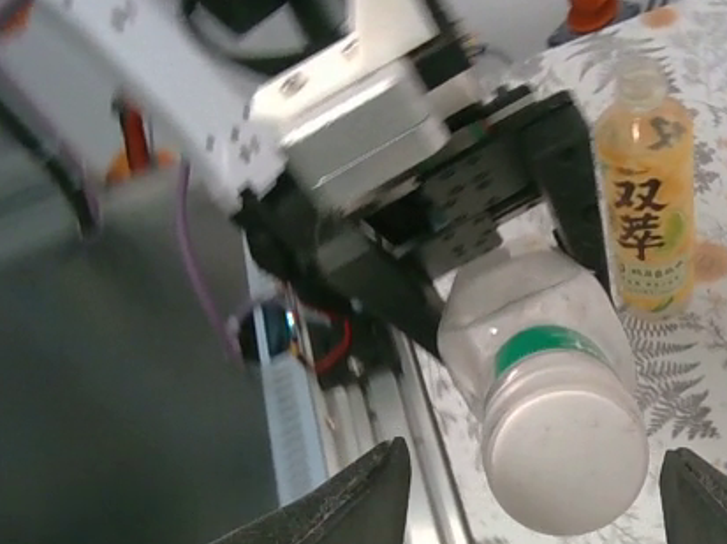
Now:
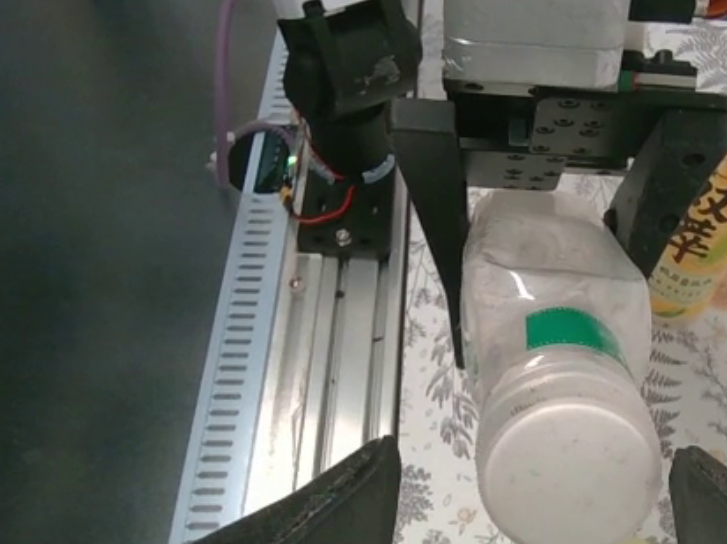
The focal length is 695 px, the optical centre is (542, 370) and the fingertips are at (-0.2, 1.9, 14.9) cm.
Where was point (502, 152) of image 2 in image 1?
[434, 239]
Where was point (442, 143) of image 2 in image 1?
[368, 264]
